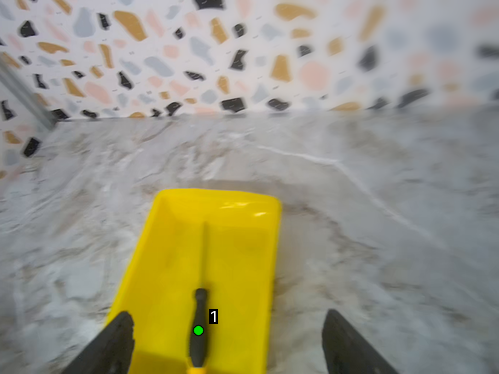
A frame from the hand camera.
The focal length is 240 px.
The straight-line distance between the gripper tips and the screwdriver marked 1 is 0.238 m.
